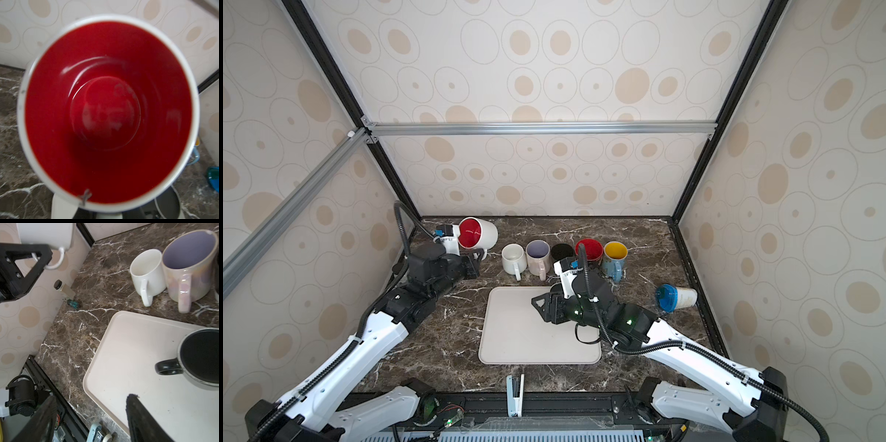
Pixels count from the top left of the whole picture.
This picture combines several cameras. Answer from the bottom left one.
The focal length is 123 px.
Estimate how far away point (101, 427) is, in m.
0.321
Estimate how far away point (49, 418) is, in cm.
7.8
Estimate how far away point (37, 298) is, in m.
0.642
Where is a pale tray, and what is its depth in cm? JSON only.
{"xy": [144, 340], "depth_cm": 33.4}
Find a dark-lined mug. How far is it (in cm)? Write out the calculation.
Pixel: (214, 357)
Edges: (200, 382), (212, 327)
Size in pixels = √((212 − 200)² + (382 − 327)²) = 56 px
True size ≈ 7.8 cm
Distance from the camera = focal length × true size / size in pixels = 123 × 7.8 / 56 = 17.1 cm
